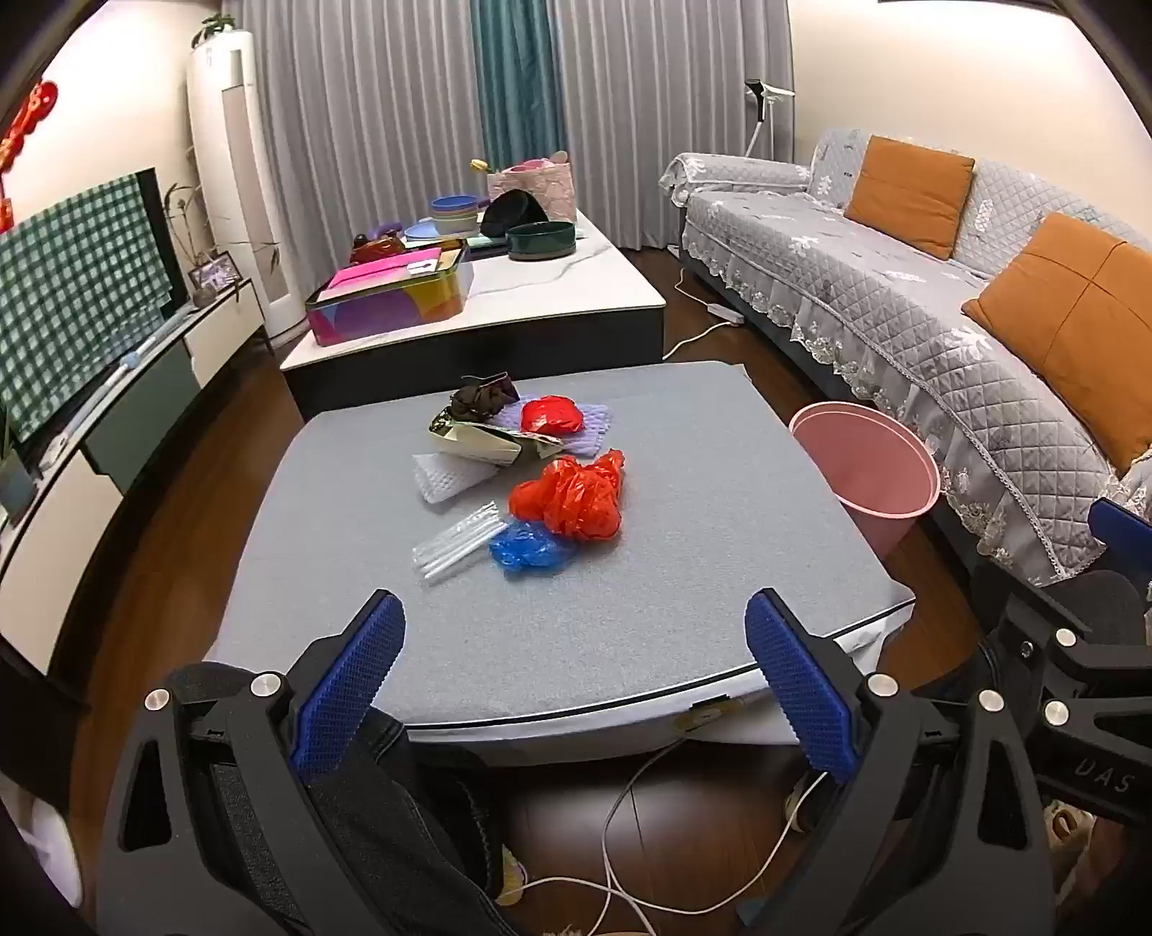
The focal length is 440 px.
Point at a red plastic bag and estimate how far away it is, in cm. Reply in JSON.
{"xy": [574, 498], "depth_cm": 36.7}
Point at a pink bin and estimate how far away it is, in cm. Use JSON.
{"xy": [882, 472], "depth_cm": 60.6}
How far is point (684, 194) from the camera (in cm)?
156.8
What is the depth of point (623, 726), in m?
0.29
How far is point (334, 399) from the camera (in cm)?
60.0
